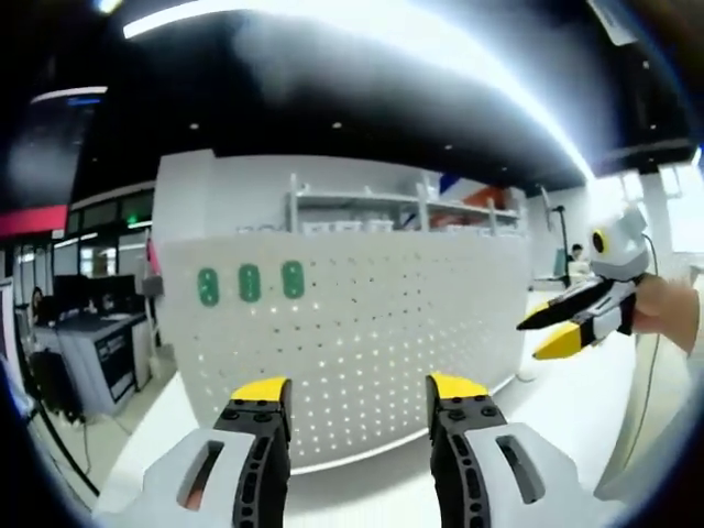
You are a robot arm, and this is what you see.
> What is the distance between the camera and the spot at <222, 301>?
240 mm.
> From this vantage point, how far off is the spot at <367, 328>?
309 mm.
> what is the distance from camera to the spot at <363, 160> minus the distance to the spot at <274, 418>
2984 mm.
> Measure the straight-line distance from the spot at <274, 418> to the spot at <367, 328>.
251 mm.
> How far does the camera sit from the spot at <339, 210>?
2879 mm.
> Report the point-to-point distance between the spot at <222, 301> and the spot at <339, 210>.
2749 mm.
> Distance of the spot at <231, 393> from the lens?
238 mm.
